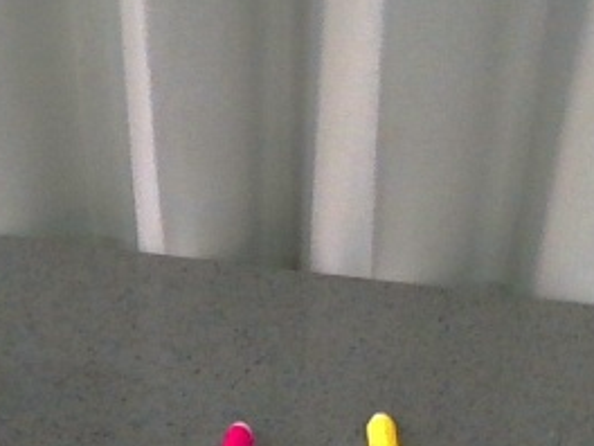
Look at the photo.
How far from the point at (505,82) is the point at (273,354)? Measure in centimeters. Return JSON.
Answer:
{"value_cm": 23.1}
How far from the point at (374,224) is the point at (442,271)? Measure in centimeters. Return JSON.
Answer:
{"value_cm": 7.5}
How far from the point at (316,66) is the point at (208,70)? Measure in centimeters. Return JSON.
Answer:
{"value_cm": 7.3}
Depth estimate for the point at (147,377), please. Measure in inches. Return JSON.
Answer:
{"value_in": 21.5}
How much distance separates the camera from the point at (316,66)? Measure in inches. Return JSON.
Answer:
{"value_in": 23.4}
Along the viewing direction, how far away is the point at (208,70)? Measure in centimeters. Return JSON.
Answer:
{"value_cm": 60.3}
